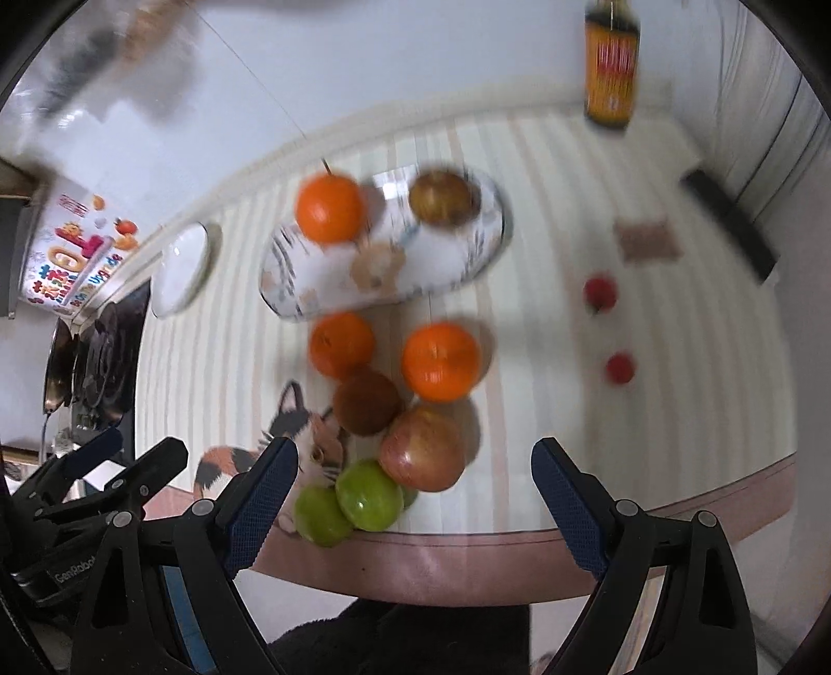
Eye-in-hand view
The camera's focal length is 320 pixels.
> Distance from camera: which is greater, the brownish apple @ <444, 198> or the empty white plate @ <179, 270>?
The empty white plate
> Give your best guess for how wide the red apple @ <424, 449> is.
6.2 centimeters
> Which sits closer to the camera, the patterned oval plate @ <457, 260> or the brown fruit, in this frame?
The brown fruit
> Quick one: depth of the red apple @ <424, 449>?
21.2 centimeters
